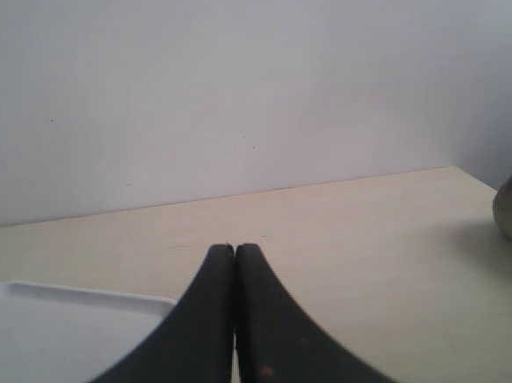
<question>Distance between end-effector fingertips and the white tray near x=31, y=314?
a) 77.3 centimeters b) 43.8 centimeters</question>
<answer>b</answer>
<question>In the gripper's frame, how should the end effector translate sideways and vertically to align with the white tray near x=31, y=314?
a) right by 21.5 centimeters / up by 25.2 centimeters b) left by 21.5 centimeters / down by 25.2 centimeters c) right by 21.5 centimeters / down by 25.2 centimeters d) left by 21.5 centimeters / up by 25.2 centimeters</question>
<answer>b</answer>
